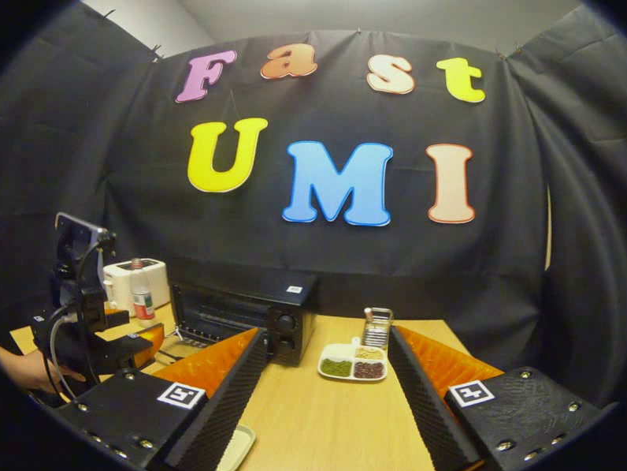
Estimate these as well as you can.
- What's the camera's distance to point column 517, row 289? (in inches)
= 28.1
- I want to know how far point column 489, row 205 is from point column 469, row 196. (in inches)
= 3.8
- Let me know the depth of point column 489, row 205. (in inches)
= 28.8
- Please determine how far apart point column 454, row 168 and point column 309, row 253 are. (in inches)
= 23.4
- Point column 469, row 196 — depth? (in inches)
= 29.0
- Estimate how far from the lens point column 309, row 253 is. (in inches)
= 31.5
